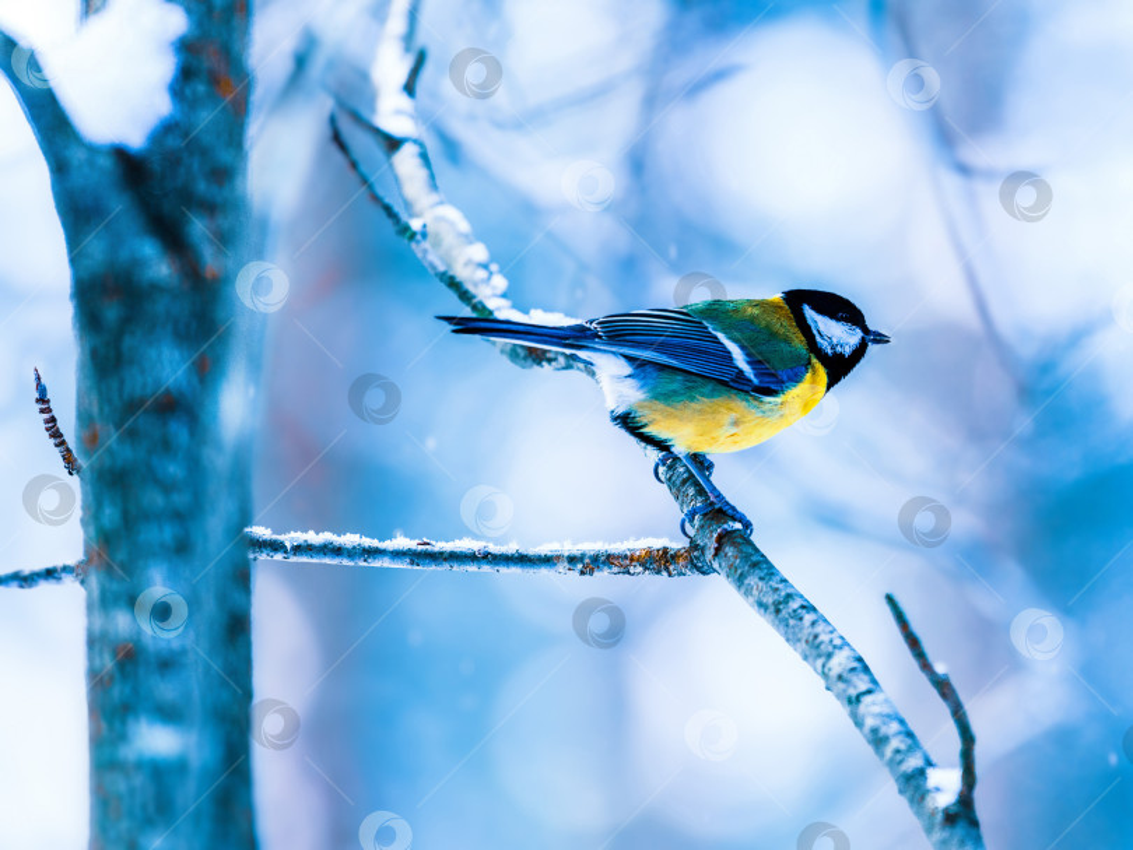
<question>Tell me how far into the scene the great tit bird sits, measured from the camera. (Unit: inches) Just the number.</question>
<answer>16.8</answer>
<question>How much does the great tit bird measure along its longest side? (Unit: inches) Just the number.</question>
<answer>5.8</answer>
